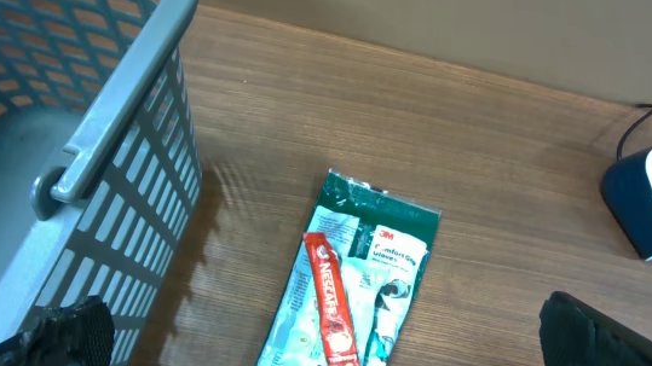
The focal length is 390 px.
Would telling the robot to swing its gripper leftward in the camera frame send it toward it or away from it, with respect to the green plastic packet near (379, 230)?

Away from it.

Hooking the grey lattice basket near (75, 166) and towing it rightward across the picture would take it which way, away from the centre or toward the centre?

Toward the centre.

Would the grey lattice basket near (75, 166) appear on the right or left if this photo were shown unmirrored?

Left.

